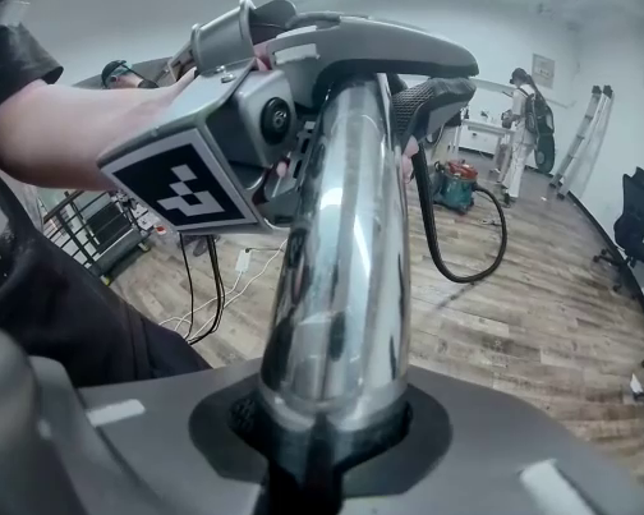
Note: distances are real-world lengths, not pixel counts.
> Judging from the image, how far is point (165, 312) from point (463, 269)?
2.19 meters.
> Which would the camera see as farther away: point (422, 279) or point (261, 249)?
Point (261, 249).
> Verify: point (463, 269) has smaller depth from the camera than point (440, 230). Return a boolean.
True
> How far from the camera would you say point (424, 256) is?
1.31 meters.
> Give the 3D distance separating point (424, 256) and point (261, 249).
1.28 meters.
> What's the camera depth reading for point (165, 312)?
1.21 meters.
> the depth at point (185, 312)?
1.20 meters.
